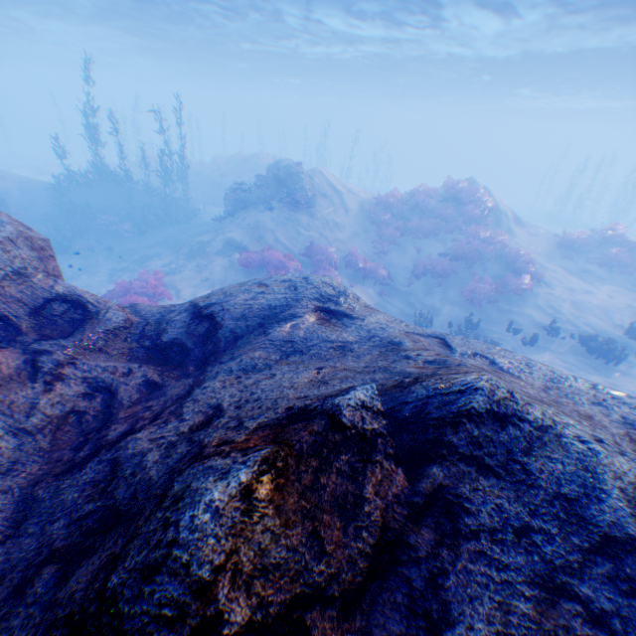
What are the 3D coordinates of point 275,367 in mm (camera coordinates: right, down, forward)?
(-555, 646, 4176)

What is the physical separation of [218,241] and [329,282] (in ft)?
39.1

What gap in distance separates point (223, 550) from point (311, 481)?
1.88 feet

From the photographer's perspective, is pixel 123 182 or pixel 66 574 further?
pixel 123 182

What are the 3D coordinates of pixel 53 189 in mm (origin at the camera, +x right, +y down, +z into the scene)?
(-16383, -7961, 19672)

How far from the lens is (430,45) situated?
23.2 meters

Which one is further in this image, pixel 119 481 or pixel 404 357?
pixel 404 357

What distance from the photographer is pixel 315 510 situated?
1817mm

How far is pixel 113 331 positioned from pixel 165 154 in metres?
19.7

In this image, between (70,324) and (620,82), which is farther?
(620,82)

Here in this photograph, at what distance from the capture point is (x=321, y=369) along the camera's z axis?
3.97 metres

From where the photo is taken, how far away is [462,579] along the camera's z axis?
2158 millimetres

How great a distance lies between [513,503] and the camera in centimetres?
243

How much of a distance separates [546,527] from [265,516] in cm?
218

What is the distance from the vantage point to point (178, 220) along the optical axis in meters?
21.5

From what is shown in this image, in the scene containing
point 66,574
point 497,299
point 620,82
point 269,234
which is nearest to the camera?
point 66,574

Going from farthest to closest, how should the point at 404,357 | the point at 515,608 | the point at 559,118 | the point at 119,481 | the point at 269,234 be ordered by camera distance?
1. the point at 559,118
2. the point at 269,234
3. the point at 404,357
4. the point at 119,481
5. the point at 515,608

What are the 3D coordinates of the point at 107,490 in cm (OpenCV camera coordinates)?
(-164, 135, 249)

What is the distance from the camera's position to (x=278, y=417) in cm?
229

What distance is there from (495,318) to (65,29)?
4296 cm

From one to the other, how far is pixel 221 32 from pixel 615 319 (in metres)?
32.4

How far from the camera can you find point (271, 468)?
5.41 ft

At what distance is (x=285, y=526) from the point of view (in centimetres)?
168
